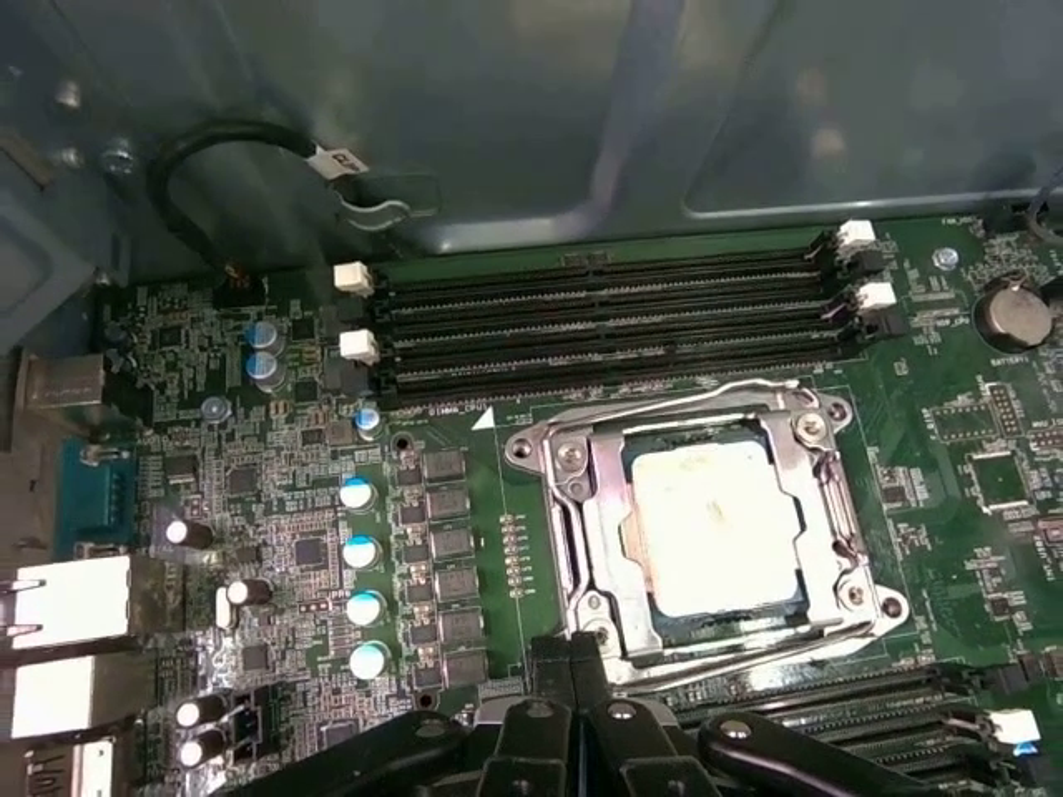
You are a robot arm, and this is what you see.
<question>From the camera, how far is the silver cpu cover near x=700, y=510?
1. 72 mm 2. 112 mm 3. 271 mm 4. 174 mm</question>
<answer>4</answer>
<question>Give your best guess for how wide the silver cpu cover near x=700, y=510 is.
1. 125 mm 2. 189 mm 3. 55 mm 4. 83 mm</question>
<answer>4</answer>
